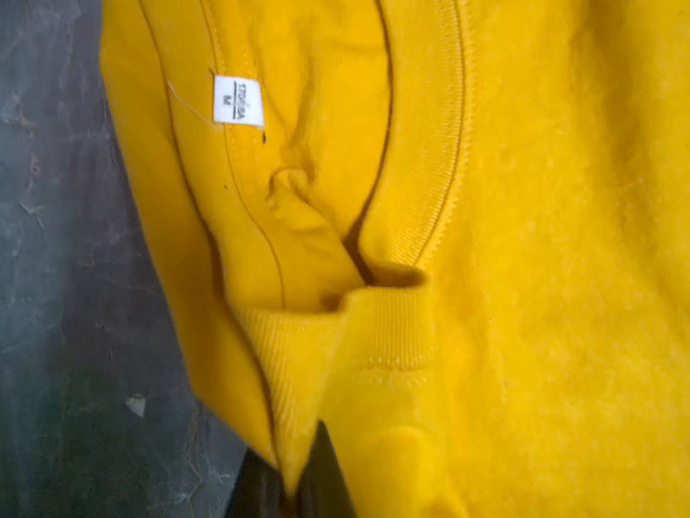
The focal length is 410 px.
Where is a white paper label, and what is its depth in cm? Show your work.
Location: (238, 109)
Edge pixels: (214, 99), (261, 103)
Span in pixels = √((261 − 214)² + (103 − 99)²) = 47 px
True span ≈ 1.5 cm
Distance from the camera = focal length × true span / span in pixels = 410 × 1.5 / 47 = 13.1 cm
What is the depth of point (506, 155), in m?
0.12
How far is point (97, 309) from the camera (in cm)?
15.9
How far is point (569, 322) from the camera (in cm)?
11.5
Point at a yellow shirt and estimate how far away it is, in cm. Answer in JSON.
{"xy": [527, 254], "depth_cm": 11.6}
